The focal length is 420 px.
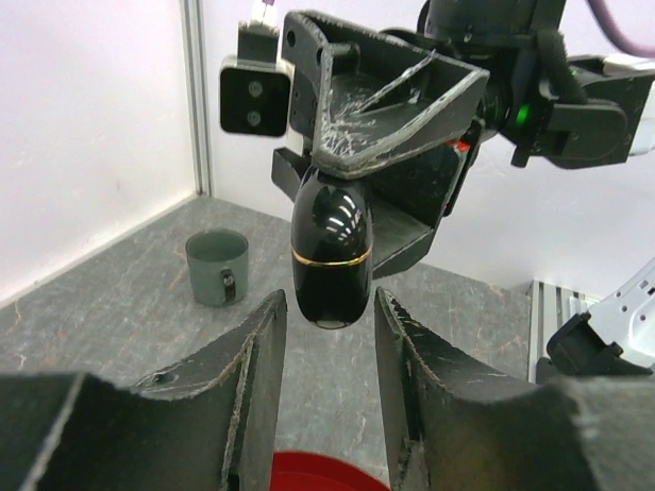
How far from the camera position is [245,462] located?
0.256 feet

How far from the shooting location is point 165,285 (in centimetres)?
66.2

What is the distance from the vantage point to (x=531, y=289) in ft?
2.441

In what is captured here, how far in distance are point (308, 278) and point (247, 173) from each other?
82.4 centimetres

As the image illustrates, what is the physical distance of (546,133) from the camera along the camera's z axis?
0.241m

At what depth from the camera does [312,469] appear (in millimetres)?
421

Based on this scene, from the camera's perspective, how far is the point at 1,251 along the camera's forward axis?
1.981 feet

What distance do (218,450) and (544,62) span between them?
0.251 metres

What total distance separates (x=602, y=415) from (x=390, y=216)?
0.548 feet

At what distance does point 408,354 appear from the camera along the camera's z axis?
0.091m

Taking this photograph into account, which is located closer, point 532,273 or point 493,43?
point 493,43

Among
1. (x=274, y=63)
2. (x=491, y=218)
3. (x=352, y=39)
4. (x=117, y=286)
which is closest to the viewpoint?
(x=352, y=39)

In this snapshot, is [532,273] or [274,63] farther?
[532,273]

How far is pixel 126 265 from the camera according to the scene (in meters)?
0.696

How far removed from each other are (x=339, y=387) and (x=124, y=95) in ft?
1.966

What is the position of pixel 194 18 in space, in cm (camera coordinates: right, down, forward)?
(-24.8, -42.3, 77.6)

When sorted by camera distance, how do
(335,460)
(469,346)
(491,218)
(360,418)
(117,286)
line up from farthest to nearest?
(491,218) > (117,286) > (469,346) > (360,418) > (335,460)

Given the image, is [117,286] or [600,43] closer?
[600,43]

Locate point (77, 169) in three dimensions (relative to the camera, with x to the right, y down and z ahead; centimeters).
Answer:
(-40.4, -12.3, 67.5)

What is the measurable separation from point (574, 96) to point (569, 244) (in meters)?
0.553

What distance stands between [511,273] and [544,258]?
0.209ft

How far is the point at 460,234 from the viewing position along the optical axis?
76.9cm

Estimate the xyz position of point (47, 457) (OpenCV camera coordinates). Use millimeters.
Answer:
(-20, 15, 30)
